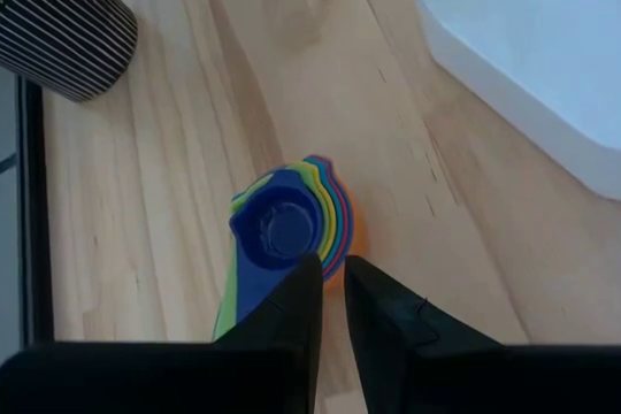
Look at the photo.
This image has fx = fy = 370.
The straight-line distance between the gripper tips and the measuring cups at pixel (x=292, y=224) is 0.113 m.
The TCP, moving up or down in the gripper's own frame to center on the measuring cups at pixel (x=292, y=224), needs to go 0.028 m down.
